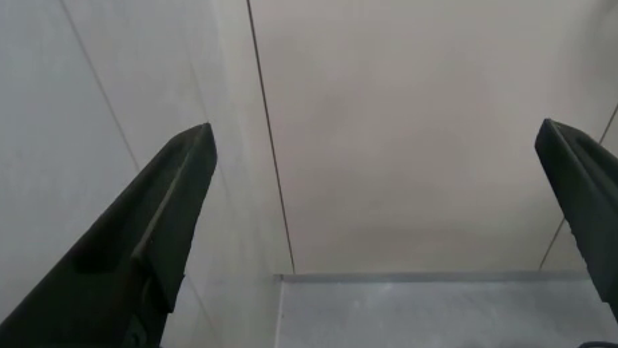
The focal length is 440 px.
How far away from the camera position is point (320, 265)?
2.587 ft

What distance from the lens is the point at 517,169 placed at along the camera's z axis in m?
0.592

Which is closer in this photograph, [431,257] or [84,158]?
[84,158]

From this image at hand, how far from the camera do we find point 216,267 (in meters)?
0.456

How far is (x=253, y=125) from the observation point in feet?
1.868

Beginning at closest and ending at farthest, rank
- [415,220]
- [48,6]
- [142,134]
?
1. [48,6]
2. [142,134]
3. [415,220]

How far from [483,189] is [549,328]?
0.289 metres

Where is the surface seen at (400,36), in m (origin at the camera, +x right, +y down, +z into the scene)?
(0.101, -0.151, 0.465)

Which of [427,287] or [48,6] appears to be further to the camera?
[427,287]

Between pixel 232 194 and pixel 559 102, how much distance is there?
1.369 feet

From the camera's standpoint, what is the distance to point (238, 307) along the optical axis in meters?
0.533

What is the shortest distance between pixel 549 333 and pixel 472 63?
497 millimetres

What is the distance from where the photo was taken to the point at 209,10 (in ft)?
1.457

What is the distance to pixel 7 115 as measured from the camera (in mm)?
186

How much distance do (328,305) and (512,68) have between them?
0.482 m

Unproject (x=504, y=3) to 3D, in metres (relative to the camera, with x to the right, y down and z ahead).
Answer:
(0.206, -0.179, 0.430)

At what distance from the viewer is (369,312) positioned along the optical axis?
0.736 meters

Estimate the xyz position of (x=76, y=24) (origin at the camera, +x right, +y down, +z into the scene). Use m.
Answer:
(-0.119, -0.077, 0.230)

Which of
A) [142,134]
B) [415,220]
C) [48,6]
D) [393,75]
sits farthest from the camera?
[415,220]

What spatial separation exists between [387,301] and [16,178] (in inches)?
25.66

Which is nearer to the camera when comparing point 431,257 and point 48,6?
point 48,6

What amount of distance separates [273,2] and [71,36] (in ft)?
0.859

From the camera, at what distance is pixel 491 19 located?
1.455 feet
